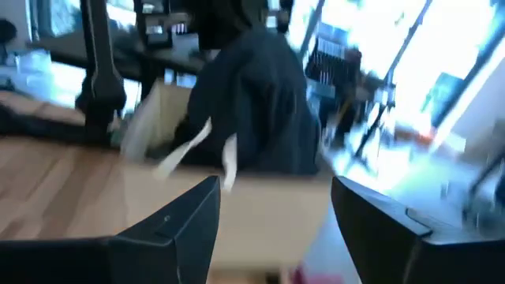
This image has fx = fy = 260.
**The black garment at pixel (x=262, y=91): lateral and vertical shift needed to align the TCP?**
8 mm to the left and 6 mm up

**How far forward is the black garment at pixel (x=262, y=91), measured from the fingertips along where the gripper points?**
202 mm

